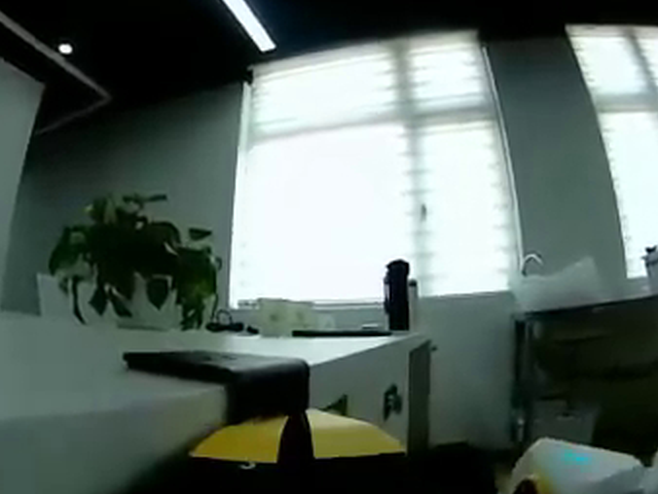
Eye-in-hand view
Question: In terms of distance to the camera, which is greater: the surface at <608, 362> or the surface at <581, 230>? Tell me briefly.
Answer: The surface at <581, 230> is deeper.

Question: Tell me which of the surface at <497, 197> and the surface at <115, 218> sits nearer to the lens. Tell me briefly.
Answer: The surface at <115, 218> is nearer the lens.

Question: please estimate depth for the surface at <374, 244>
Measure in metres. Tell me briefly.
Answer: Close to 2.49m.

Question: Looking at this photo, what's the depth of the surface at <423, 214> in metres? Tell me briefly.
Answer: It's about 2.44m away.

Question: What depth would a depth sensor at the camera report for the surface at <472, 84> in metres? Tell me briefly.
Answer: Somewhere near 2.52m.

